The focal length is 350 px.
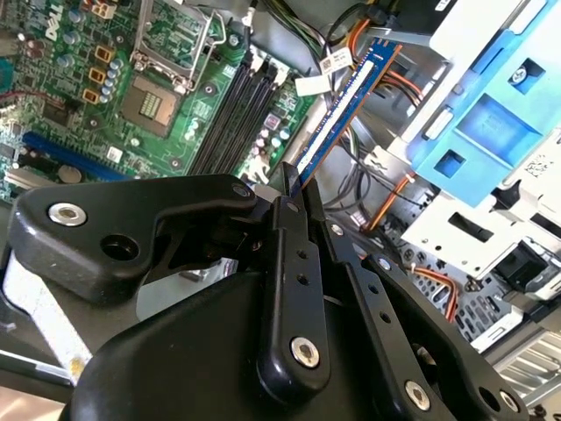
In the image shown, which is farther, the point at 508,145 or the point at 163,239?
the point at 508,145

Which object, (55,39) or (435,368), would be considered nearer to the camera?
(435,368)

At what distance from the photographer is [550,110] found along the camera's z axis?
145mm

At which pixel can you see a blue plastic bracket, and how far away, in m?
[491,115], 0.153 m

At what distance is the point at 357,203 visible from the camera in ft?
1.026

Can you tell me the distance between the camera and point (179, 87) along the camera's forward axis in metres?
0.284

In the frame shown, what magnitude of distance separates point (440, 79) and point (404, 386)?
128mm

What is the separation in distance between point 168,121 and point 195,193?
22.1cm

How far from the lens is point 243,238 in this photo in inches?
4.46

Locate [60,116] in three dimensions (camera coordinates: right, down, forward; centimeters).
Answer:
(-18.7, -8.0, 29.3)

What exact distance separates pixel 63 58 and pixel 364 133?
0.245 meters

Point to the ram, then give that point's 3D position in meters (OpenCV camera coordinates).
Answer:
(346, 105), at (0.027, -0.042, 0.141)

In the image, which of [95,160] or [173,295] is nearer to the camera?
[95,160]

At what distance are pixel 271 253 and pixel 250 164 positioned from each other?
0.222 metres

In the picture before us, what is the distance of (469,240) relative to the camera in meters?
0.188

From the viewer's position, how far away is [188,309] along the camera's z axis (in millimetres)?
70

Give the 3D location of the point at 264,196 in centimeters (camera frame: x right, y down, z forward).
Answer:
(-0.6, -0.5, 13.4)

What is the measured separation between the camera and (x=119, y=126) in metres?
0.300

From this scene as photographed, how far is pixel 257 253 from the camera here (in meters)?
0.107
